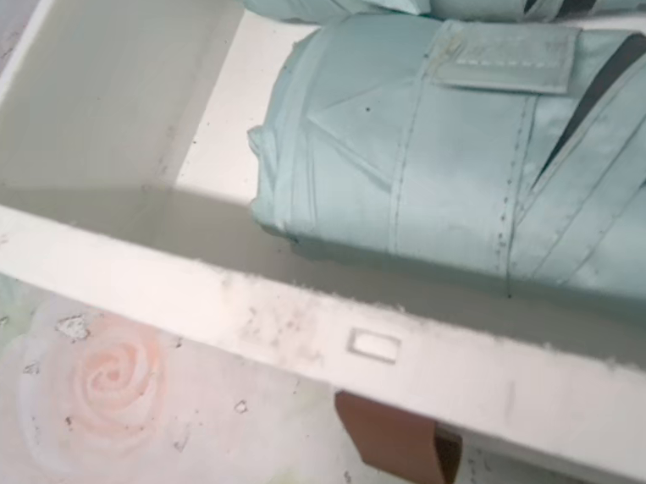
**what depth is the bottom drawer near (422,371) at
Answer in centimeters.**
8.8 centimeters

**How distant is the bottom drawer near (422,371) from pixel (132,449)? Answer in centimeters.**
13.8 centimeters

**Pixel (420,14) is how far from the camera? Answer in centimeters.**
15.7 centimeters

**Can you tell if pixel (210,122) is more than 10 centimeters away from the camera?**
yep

